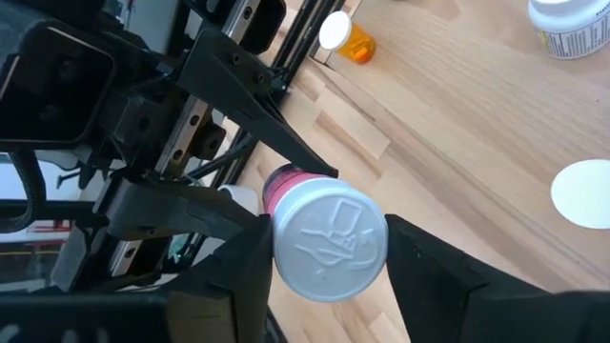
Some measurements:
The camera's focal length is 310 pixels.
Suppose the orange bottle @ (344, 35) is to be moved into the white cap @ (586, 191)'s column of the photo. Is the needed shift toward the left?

no

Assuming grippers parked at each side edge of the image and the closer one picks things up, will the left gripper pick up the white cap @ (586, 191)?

no

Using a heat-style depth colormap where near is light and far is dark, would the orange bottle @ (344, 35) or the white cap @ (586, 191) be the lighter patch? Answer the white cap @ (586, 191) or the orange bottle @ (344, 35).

the white cap

